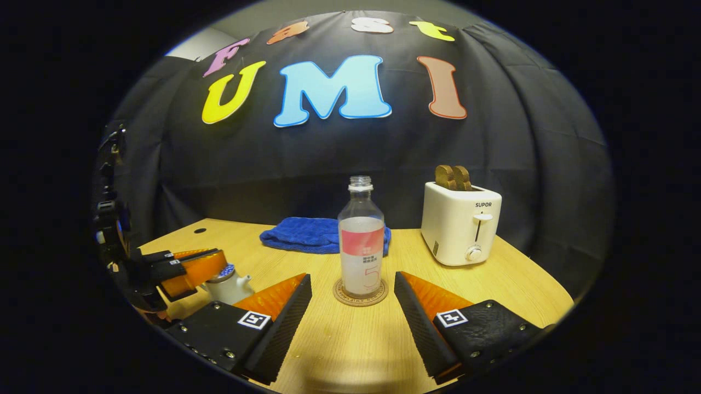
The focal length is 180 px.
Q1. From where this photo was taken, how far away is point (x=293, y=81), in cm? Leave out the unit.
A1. 40.7

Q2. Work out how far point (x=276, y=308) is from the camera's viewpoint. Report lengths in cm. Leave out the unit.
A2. 8.1

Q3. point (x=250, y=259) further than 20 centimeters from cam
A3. Yes.

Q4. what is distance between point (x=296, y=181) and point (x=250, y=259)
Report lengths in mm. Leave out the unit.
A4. 280

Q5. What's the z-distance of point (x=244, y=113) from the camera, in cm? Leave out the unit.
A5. 43.6

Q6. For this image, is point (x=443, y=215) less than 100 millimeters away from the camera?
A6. No.

